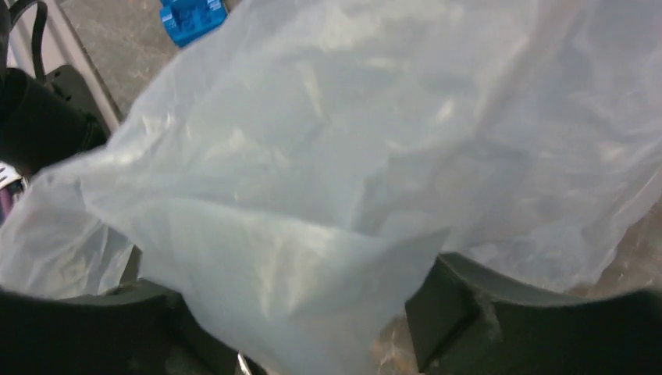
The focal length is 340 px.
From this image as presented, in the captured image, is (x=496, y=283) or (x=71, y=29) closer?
(x=496, y=283)

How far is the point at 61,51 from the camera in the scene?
1.142 feet

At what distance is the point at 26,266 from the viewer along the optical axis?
23.0cm

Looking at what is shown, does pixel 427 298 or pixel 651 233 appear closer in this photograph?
pixel 427 298

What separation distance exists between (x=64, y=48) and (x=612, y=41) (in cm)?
48.3

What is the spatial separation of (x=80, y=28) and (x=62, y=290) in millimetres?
291

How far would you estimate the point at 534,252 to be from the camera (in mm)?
184

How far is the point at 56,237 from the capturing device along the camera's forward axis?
23.5cm

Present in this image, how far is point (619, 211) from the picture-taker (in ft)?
0.61

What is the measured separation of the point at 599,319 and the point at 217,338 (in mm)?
79

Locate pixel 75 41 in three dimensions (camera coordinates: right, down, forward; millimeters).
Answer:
(-267, -154, 352)

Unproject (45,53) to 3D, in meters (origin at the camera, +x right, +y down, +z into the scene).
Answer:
(-0.298, -0.142, 0.351)

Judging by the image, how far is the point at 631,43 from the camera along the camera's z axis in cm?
22.0

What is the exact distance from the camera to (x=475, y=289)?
73 millimetres

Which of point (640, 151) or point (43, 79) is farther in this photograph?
point (43, 79)

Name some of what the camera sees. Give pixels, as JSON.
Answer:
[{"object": "bag", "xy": [312, 195]}]

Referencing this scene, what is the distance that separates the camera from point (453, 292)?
7.5cm

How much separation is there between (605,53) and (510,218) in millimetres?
133
